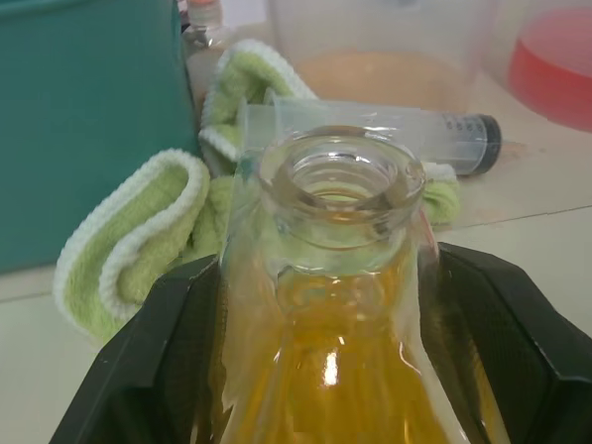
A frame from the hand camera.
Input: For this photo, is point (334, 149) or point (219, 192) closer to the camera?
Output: point (334, 149)
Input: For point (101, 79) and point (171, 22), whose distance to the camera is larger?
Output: point (171, 22)
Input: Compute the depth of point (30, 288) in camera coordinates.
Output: about 9.0 in
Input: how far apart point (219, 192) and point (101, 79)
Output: about 3.2 in
